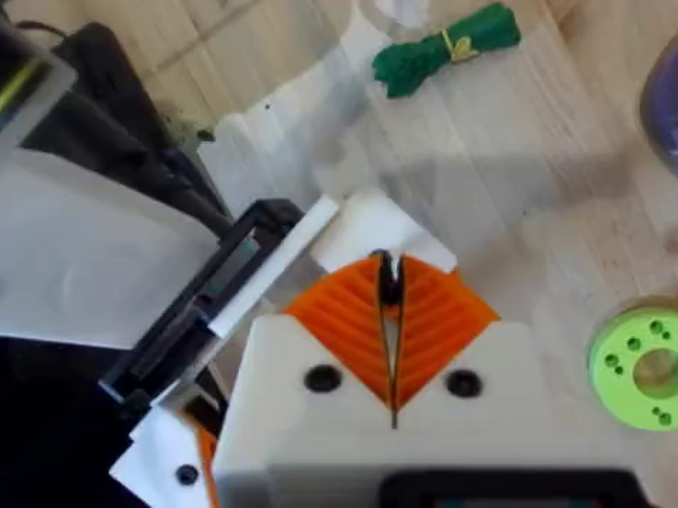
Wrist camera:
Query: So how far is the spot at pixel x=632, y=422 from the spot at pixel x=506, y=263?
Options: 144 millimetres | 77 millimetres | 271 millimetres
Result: 144 millimetres
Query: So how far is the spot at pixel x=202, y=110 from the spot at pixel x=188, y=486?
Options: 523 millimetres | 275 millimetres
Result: 275 millimetres
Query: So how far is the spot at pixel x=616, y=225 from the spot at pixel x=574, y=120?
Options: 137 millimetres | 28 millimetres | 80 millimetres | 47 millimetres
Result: 80 millimetres
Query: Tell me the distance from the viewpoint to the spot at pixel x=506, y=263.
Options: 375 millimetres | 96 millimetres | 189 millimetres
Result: 375 millimetres
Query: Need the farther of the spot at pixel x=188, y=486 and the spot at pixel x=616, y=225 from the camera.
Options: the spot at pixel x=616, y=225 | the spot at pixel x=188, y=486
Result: the spot at pixel x=616, y=225
